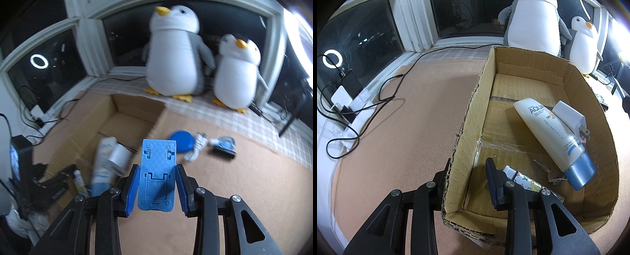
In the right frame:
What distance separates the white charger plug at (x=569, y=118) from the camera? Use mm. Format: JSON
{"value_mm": 109}

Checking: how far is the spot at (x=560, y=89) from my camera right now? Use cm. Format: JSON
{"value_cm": 18.6}

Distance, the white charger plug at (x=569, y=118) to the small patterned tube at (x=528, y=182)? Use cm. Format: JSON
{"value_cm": 9.2}

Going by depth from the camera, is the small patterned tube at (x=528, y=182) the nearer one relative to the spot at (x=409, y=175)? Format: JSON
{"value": true}

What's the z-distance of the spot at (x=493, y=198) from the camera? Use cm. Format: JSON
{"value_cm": 7.6}

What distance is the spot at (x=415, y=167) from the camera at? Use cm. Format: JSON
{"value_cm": 14.1}

